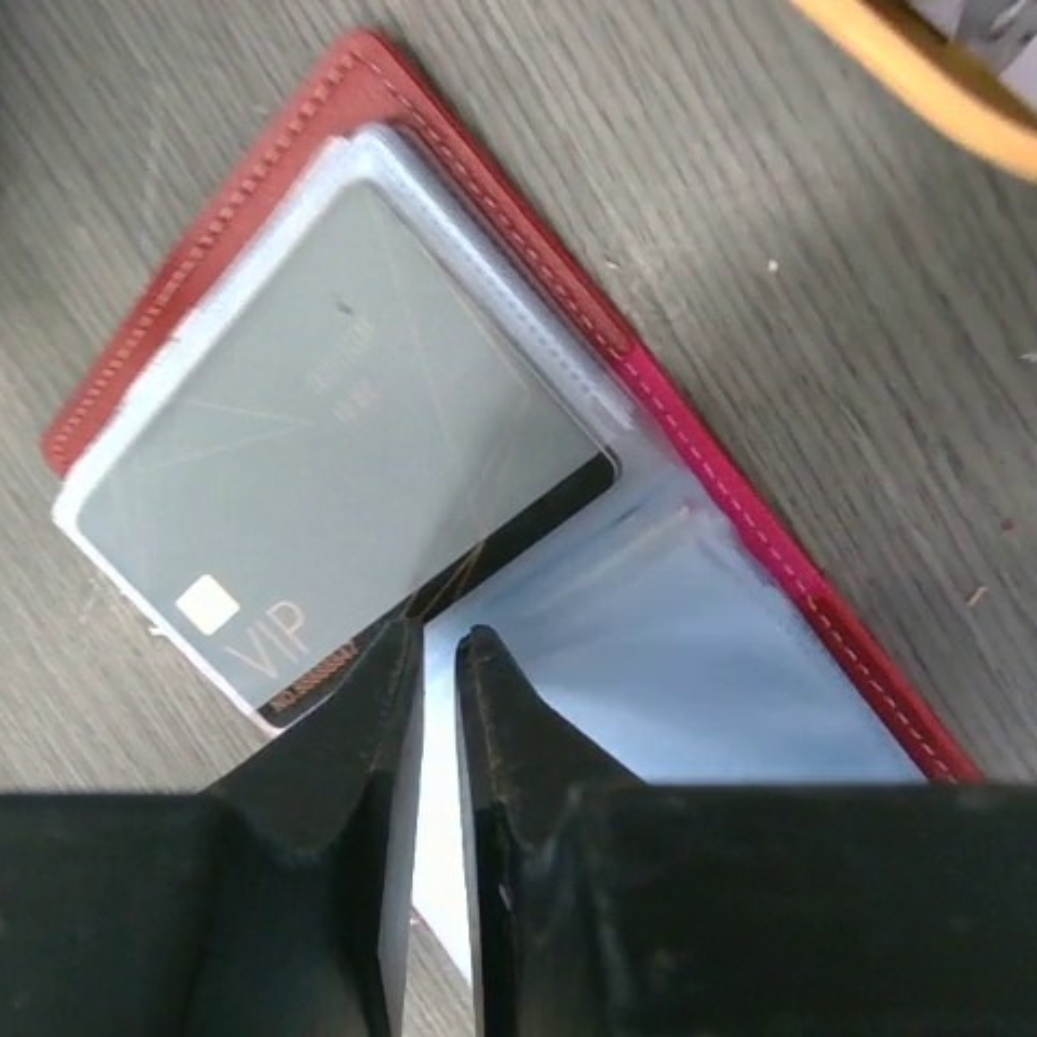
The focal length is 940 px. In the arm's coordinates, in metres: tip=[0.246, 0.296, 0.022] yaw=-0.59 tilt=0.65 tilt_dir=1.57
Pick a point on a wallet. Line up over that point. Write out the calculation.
Wallet: pixel (379, 437)
Going straight down, the gripper lands at: (463, 613)
Error right in the picture ≈ -0.007 m
Error up in the picture ≈ 0.034 m
Picture right, in the arm's axes = (cos(yaw), sin(yaw)) = (cos(-0.59), sin(-0.59)) = (0.831, -0.556)
Picture up, in the arm's axes = (-sin(yaw), cos(yaw)) = (0.556, 0.831)
Move = error right × picture right + error up × picture up = -0.007 × (0.831, -0.556) + 0.034 × (0.556, 0.831) = (0.013, 0.032) m
Target = tip + move = (0.246, 0.296) + (0.013, 0.032) = (0.259, 0.328) m
Length of the move = √(0.013² + 0.032²) = 0.035 m
Lined up to begin with (within 0.02 m)? 0.035 ≥ 0.02, so no
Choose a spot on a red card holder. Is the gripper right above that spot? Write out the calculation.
Red card holder: pixel (366, 87)
Going straight down, the gripper lands at: (463, 613)
Error right in the picture ≈ -0.013 m
Error up in the picture ≈ 0.082 m
Picture right, in the arm's axes = (cos(yaw), sin(yaw)) = (cos(-0.59), sin(-0.59)) = (0.831, -0.556)
Picture up, in the arm's axes = (-sin(yaw), cos(yaw)) = (0.556, 0.831)
Move = error right × picture right + error up × picture up = -0.013 × (0.831, -0.556) + 0.082 × (0.556, 0.831) = (0.035, 0.075) m
Target = tip + move = (0.246, 0.296) + (0.035, 0.075) = (0.281, 0.371) m
Length of the move = √(0.035² + 0.075²) = 0.083 m
Lined up (within 0.02 m)? 0.083 ≥ 0.02, so no
